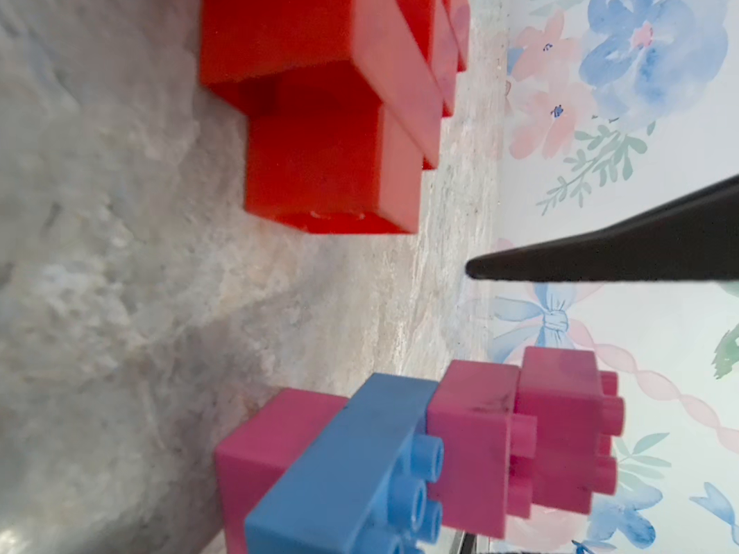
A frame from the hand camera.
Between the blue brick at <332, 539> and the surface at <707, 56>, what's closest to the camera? The blue brick at <332, 539>.
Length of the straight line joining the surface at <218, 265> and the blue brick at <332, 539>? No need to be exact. Approximately 5 centimeters.
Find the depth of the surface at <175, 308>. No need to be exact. Approximately 8 centimeters.
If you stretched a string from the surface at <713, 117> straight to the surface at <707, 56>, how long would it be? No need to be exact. Approximately 6 centimeters.
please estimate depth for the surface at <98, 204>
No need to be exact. Approximately 7 centimeters.
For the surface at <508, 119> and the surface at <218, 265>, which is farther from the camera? The surface at <508, 119>.
